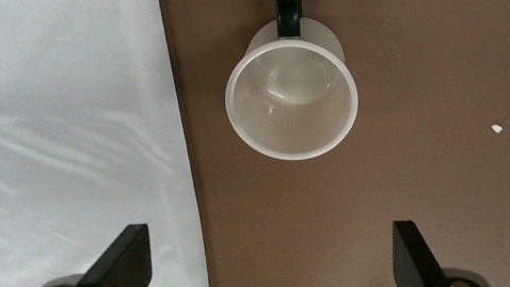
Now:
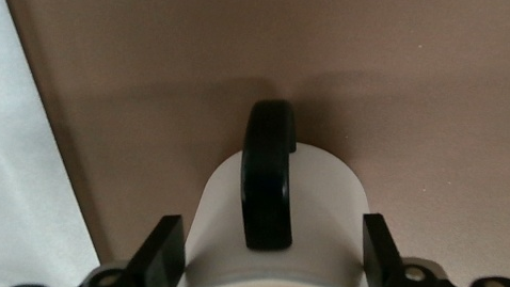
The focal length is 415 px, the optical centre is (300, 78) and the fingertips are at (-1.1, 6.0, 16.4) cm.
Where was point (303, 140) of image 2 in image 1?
[307, 16]
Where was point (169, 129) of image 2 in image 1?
[228, 14]
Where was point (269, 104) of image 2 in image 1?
out of view
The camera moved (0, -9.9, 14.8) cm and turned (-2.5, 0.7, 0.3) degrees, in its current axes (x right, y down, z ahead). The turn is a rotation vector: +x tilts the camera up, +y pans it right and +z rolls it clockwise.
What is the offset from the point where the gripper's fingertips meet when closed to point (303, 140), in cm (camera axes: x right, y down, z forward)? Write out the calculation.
Same point in image 1: (307, 16)
Lens distortion: small
With the camera's turn undone = (307, 16) rotated by (2.5, -0.7, -0.3) degrees = (302, -3)
Disparity in y = -3 − 140 = -143 px
Pixels from centre = -3 − 78 = -81 px
Depth = (focal length × move down − pixels from centre × move ahead) ÷ disparity = (415 × (-9.9) − (-81) × 14.8) ÷ (-143) = (-4108.5 − (-1198.8)) ÷ (-143) = -2909.7 ÷ (-143) = 20.3 cm
Right of the camera = (x − centre x) × depth ÷ focal length = (303 − 300) × 20.3 ÷ 415 = 0.1 cm
Down from the camera = (y − centre y) × depth ÷ focal length = (140 − 78) × 20.3 ÷ 415 = 3.0 cm
From the fingertips = (right, down, depth) − fingertips = (0.1, 3.0, 20.3) − (-1.1, 6.0, 16.4) = (1.2, -3.0, 3.9) cm
Is that point where the fingertips would close? no
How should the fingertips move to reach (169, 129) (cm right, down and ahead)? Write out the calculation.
Same point in image 1: (228, 14)
Lens distortion: small
With the camera's turn undone = (228, 14) rotated by (2.5, -0.7, -0.3) degrees = (222, -4)
Disparity in y = -4 − 129 = -133 px
Pixels from centre = -4 − 78 = -82 px
Depth = (focal length × move down − pixels from centre × move ahead) ÷ disparity = (415 × (-9.9) − (-82) × 14.8) ÷ (-133) = (-4108.5 − (-1213.6)) ÷ (-133) = -2894.9 ÷ (-133) = 21.8 cm
Right of the camera = (x − centre x) × depth ÷ focal length = (169 − 300) × 21.8 ÷ 415 = -6.9 cm
Down from the camera = (y − centre y) × depth ÷ focal length = (129 − 78) × 21.8 ÷ 415 = 2.7 cm
From the fingertips = (right, down, depth) − fingertips = (-6.9, 2.7, 21.8) − (-1.1, 6.0, 16.4) = (-5.8, -3.3, 5.4) cm
Is that point where the fingertips would close? no
